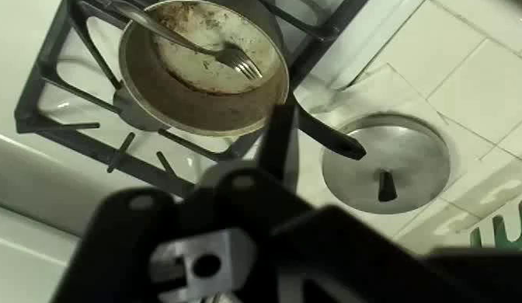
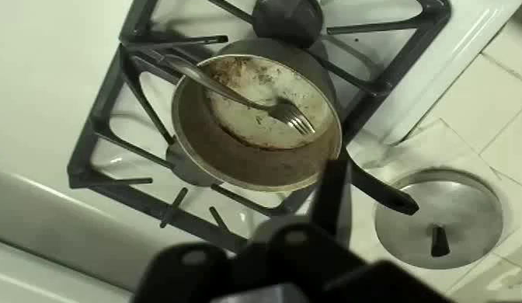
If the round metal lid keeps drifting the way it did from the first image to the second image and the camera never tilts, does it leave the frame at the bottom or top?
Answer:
bottom
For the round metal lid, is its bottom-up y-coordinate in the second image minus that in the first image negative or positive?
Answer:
negative
